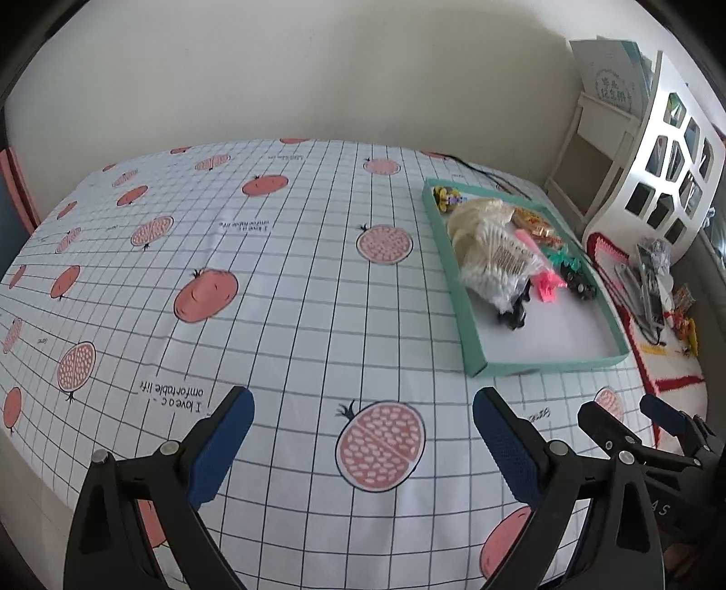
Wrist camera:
How much further from the camera does the point at x=332, y=108 appear to be than the point at x=439, y=449?
Answer:
The point at x=332, y=108 is 32 cm farther back.
How much further from the camera does the point at x=188, y=115 appear to be than the point at x=382, y=342?
Answer:
The point at x=188, y=115 is 24 cm farther back.
What distance separates the point at x=153, y=282 from the camera?
Answer:
About 25 cm.
Depth reading at the point at x=417, y=365?
Answer:
Depth: 22 cm.
i need the depth for the point at x=241, y=307
Answer:
Looks like 24 cm.
Kindly provide the distance between the point at x=188, y=115 and the point at x=332, y=108.
Answer:
About 38 cm, straight-line.
